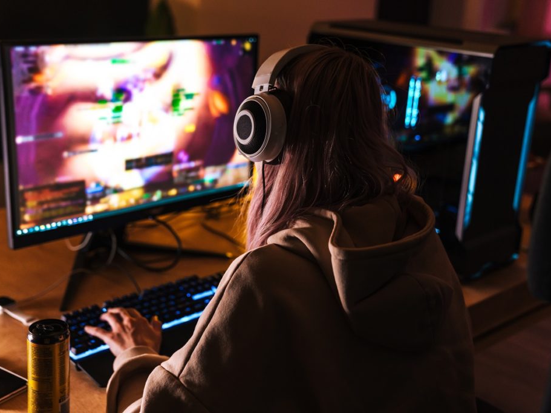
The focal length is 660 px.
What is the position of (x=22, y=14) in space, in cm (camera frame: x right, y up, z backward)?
(-85, 65, -221)

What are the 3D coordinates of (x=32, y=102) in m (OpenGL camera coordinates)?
(-0.43, 0.18, -1.15)

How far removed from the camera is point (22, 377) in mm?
987

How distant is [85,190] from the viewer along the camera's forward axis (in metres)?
1.27

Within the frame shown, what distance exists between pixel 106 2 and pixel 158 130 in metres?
1.24

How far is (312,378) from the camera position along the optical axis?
78 cm

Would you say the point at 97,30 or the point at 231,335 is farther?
the point at 97,30

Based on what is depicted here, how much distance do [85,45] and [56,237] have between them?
365 mm

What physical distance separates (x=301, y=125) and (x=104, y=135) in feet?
1.83

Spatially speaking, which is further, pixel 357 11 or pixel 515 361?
pixel 357 11

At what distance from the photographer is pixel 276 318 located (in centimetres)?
76

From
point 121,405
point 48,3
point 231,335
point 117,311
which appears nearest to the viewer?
point 231,335

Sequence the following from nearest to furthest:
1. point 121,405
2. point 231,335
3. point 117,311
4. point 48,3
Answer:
point 231,335 → point 121,405 → point 117,311 → point 48,3

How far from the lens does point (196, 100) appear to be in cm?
143

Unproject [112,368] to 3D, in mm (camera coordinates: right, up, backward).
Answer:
(-253, -252, -1020)

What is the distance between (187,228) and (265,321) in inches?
35.5

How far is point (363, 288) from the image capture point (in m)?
0.76

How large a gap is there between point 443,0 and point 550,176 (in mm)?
3306

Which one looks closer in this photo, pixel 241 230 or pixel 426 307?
pixel 426 307

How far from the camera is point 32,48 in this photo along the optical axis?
114cm

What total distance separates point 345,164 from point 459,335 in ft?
0.94

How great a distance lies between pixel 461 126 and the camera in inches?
55.3

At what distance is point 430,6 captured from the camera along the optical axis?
4017mm
